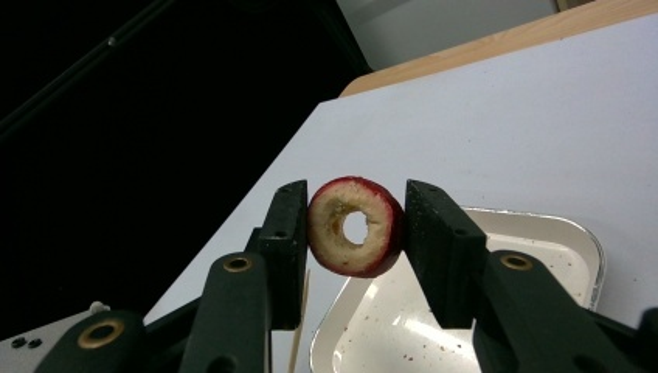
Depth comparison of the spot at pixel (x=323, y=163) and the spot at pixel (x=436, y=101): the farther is the spot at pixel (x=323, y=163).
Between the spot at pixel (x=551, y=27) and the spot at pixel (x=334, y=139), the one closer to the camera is the spot at pixel (x=551, y=27).
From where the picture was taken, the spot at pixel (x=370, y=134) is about 44.1 cm away.
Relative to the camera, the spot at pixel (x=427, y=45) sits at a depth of 151.3 cm.
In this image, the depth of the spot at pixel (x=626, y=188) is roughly 19.7 cm.
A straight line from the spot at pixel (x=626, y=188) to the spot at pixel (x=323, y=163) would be 32.9 cm long.
